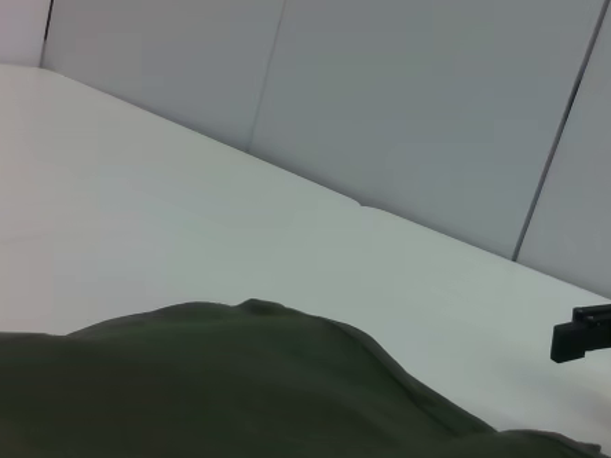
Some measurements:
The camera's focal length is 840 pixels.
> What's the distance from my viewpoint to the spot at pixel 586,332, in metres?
Somewhere near 0.486 metres.
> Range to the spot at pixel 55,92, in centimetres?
Roughly 110.1 centimetres from the viewpoint.
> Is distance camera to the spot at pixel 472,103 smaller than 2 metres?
Yes
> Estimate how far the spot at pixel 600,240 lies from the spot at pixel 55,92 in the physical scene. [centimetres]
approx 69.7 centimetres
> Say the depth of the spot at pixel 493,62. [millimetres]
It's 915 millimetres away.
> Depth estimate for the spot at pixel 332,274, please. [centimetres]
68.3 centimetres.
